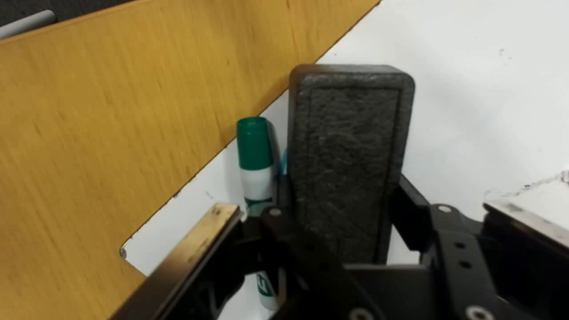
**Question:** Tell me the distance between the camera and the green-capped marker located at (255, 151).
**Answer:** around 16.6 centimetres

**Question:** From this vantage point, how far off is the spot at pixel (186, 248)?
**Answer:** around 10.0 centimetres

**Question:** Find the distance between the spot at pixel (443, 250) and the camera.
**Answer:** around 9.3 centimetres

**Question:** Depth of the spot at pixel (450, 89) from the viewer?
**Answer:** around 16.5 centimetres

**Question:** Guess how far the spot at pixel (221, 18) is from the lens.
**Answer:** around 15.8 centimetres

